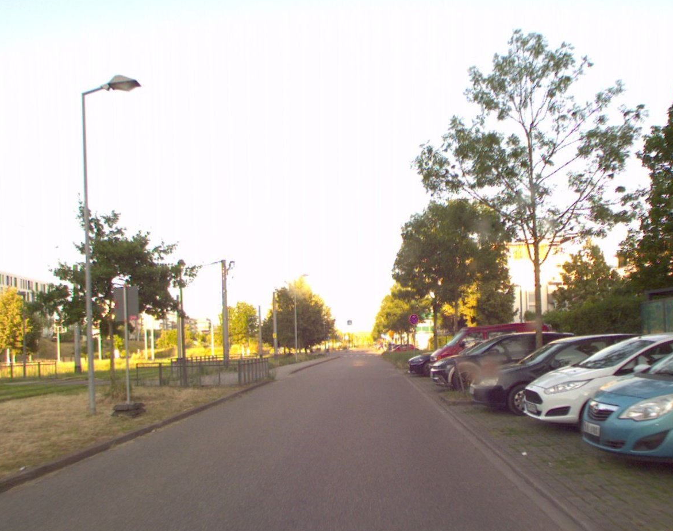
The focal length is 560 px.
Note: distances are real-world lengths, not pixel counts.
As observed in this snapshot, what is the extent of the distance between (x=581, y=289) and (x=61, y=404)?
2184 inches

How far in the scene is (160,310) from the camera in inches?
633

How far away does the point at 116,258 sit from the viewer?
14.5m

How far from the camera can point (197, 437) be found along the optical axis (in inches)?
368

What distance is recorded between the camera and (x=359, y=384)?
2007 cm

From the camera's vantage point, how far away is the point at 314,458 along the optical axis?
23.3 feet

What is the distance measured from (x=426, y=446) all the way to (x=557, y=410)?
2138mm

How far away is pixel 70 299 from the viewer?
1480 cm

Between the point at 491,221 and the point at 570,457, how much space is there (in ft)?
31.2

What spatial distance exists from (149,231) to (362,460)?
1114cm

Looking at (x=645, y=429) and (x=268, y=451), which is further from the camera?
(x=268, y=451)

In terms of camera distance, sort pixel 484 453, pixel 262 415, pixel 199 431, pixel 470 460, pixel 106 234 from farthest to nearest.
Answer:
pixel 106 234 → pixel 262 415 → pixel 199 431 → pixel 484 453 → pixel 470 460

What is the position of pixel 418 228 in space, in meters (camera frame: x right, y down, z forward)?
(3.85, -1.64, 26.67)

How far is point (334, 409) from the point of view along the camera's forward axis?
41.0 feet

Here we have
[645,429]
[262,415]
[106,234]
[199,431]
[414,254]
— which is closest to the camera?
[645,429]

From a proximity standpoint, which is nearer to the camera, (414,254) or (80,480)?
(80,480)

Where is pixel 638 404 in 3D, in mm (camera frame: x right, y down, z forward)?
(3239, 1480, 5782)

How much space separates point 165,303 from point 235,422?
5532 mm

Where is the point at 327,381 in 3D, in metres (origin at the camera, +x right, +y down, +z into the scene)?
(-0.39, 4.66, 22.13)

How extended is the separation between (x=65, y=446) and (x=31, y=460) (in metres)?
0.80

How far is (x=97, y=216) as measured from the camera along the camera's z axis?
1494 cm

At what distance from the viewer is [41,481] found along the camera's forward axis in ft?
21.7

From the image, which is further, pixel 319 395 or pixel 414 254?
pixel 414 254
